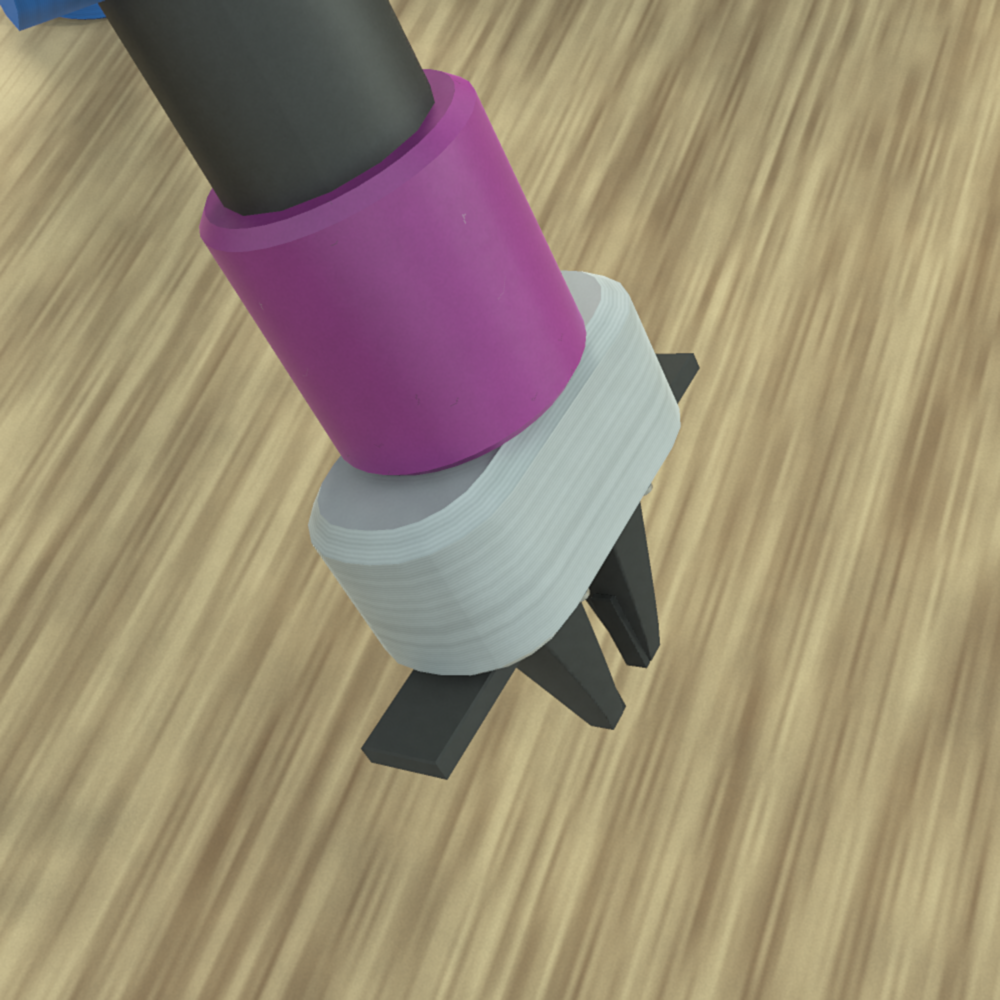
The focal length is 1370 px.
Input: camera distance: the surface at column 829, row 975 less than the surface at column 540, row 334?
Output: no
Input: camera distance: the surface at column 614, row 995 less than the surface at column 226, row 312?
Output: yes
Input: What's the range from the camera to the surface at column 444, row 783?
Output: 43.1 cm
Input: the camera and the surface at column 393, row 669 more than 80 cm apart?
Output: no
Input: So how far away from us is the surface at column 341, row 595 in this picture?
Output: 46.3 cm
